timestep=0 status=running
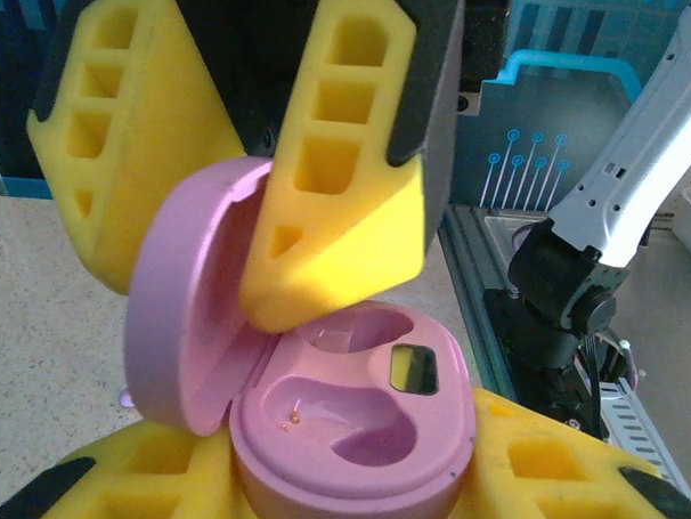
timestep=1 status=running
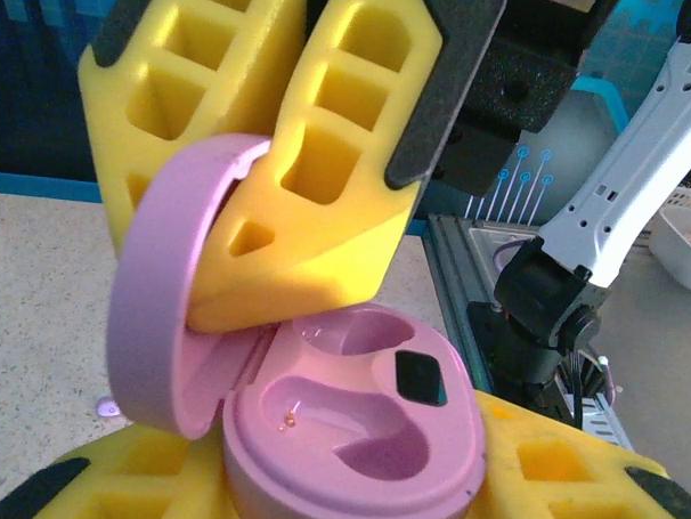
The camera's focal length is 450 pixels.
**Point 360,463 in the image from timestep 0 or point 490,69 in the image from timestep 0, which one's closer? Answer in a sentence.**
Comparing point 490,69 in the image from timestep 0 and point 360,463 in the image from timestep 0, the smaller distance from the camera belongs to point 360,463 in the image from timestep 0.

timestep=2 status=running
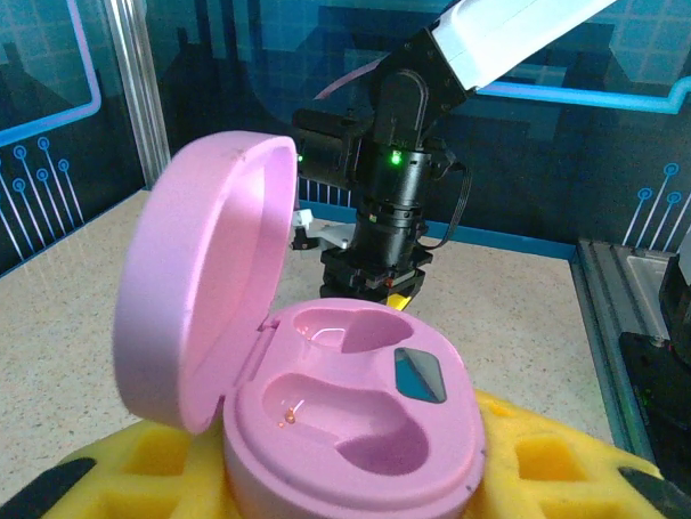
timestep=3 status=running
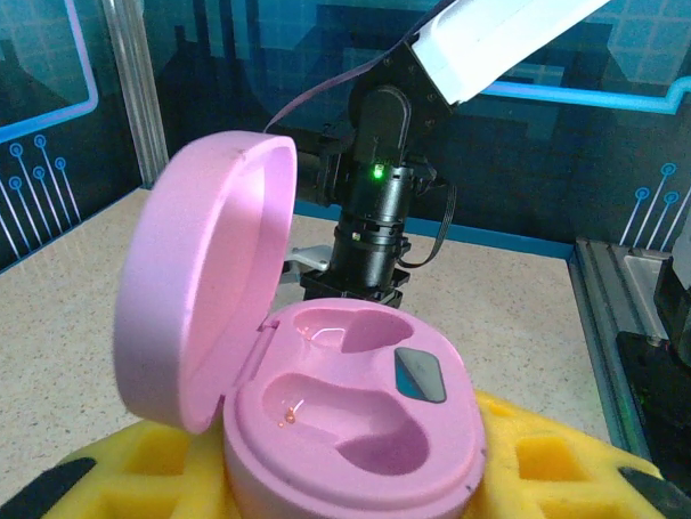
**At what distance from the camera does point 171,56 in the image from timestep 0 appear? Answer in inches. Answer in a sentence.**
The camera is separated from point 171,56 in the image from timestep 0 by 3.7 inches.

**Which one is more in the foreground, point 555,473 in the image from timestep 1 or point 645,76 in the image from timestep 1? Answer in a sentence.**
From the camera's viewpoint, the closer of point 555,473 in the image from timestep 1 and point 645,76 in the image from timestep 1 is point 555,473 in the image from timestep 1.

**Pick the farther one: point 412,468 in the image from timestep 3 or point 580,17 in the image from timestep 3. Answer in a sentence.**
Between point 580,17 in the image from timestep 3 and point 412,468 in the image from timestep 3, the one that lies farther from the camera is point 580,17 in the image from timestep 3.

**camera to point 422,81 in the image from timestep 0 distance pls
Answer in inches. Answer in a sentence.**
The distance from the camera to point 422,81 in the image from timestep 0 is 2.8 inches.

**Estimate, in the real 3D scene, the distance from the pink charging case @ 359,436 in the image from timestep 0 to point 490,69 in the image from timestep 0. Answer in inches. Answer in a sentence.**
The distance of the pink charging case @ 359,436 in the image from timestep 0 from point 490,69 in the image from timestep 0 is about 3.7 inches.

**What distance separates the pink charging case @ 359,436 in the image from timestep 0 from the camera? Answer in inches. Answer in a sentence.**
From the lens, the pink charging case @ 359,436 in the image from timestep 0 is about 2.7 inches away.

